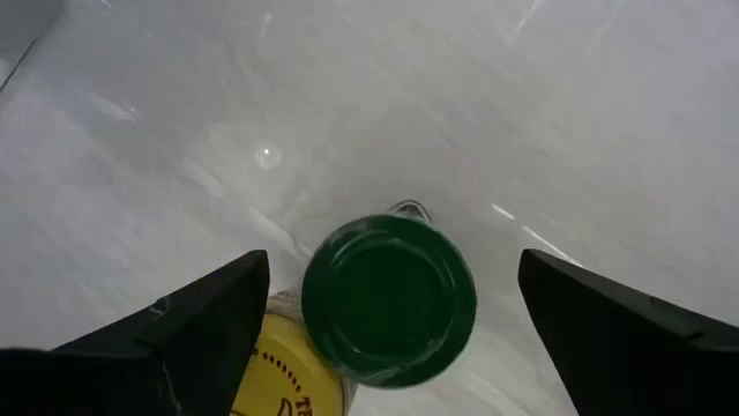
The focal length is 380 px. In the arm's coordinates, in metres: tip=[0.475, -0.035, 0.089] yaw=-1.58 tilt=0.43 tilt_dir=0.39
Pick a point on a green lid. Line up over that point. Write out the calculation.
Green lid: pixel (388, 297)
Where the gripper would land: (403, 271)
Offset right in the picture ≈ -0.003 m
Offset up in the picture ≈ -0.005 m
Picture right, in the arm's axes = (cos(yaw), sin(yaw)) = (cos(-1.58), sin(-1.58)) = (-0.009, -1.000)
Picture up, in the arm's axes = (-sin(yaw), cos(yaw)) = (1.000, -0.009)
Move = offset right · picture right + offset up · picture up = -0.003 · (-0.009, -1.000) + (-0.005) · (1.000, -0.009) = (-0.005, 0.003) m
New position = tip + move = (0.475, -0.035) + (-0.005, 0.003) = (0.470, -0.032) m
Distance to move = √((-0.005)² + 0.003²) = 0.006 m
Lined up to begin with (within 0.02 m)? 0.006 < 0.02, so yes
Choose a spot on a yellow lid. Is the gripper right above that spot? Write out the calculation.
Yellow lid: pixel (289, 370)
Where the gripper would land: (403, 271)
Offset right in the picture ≈ -0.030 m
Offset up in the picture ≈ -0.025 m
Picture right, in the arm's axes = (cos(yaw), sin(yaw)) = (cos(-1.58), sin(-1.58)) = (-0.009, -1.000)
Picture up, in the arm's axes = (-sin(yaw), cos(yaw)) = (1.000, -0.009)
Move = offset right · picture right + offset up · picture up = -0.030 · (-0.009, -1.000) + (-0.025) · (1.000, -0.009) = (-0.025, 0.030) m
New position = tip + move = (0.475, -0.035) + (-0.025, 0.030) = (0.450, -0.005) m
Distance to move = √((-0.025)² + 0.030²) = 0.039 m
Lined up (within 0.02 m)? 0.039 ≥ 0.02, so no
